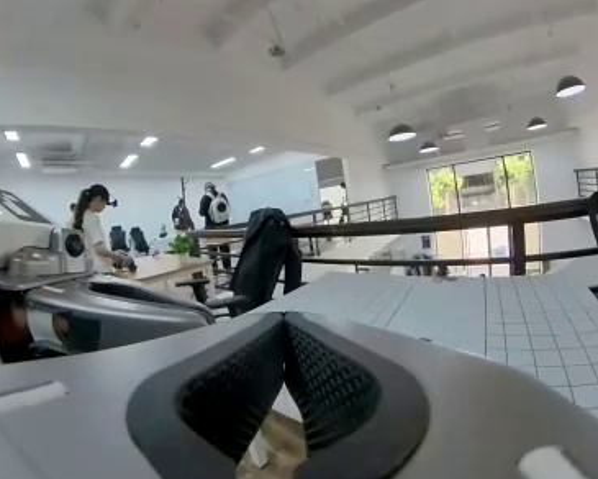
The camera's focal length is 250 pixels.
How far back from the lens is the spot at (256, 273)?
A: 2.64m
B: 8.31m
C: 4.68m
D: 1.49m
D: 1.49m
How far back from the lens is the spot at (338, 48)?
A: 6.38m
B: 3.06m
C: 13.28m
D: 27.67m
B: 3.06m
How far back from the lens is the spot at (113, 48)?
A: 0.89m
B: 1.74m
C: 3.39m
B: 1.74m
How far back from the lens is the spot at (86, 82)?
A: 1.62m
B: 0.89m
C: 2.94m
A: 1.62m
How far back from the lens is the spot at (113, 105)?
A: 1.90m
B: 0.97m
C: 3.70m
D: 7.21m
A: 1.90m
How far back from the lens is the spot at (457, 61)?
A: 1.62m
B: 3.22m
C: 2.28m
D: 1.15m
B: 3.22m
